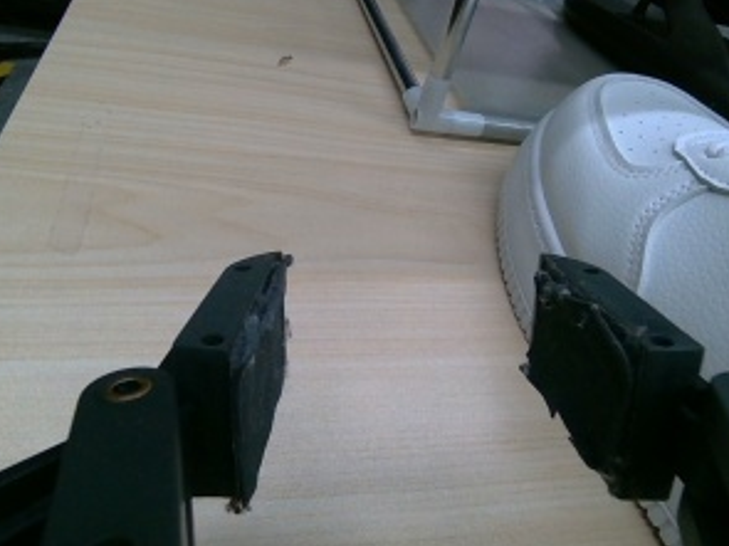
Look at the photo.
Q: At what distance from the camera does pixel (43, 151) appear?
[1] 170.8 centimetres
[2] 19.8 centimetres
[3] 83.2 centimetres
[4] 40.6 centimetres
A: 2
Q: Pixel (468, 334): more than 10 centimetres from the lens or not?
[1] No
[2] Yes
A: 2
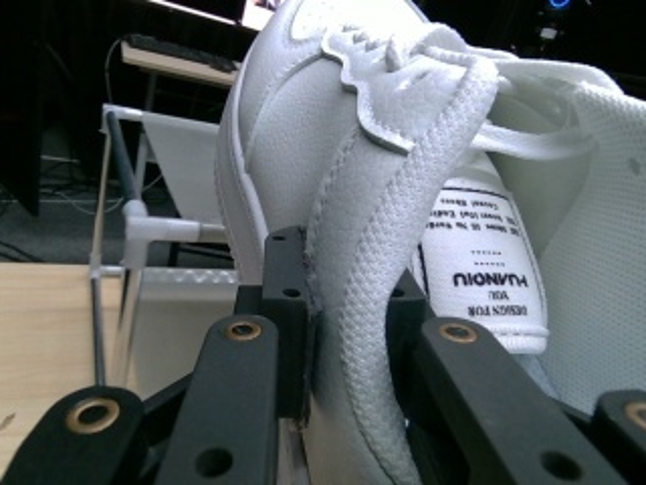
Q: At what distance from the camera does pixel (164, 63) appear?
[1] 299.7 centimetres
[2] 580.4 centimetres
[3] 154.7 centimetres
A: 3
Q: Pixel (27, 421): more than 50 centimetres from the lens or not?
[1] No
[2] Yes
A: 1
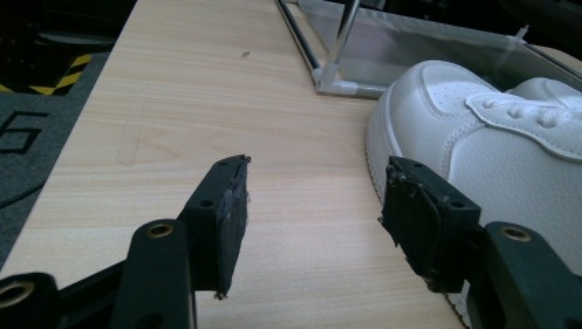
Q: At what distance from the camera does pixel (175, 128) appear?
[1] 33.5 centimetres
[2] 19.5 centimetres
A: 2
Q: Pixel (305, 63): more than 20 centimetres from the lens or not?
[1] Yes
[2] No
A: 1
